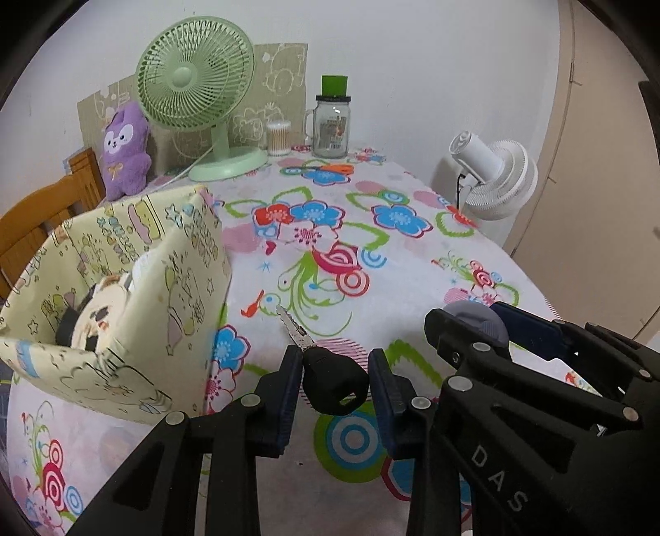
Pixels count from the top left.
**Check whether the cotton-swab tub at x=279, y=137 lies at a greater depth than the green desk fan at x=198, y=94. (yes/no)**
Yes.

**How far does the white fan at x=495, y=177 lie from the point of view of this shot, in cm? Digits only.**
57.4

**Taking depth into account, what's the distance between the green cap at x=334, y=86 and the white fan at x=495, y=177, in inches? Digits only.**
20.2

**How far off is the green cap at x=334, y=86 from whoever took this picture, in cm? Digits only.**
38.2

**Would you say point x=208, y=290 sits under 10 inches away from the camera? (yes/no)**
Yes.

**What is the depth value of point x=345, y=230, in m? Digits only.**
0.295

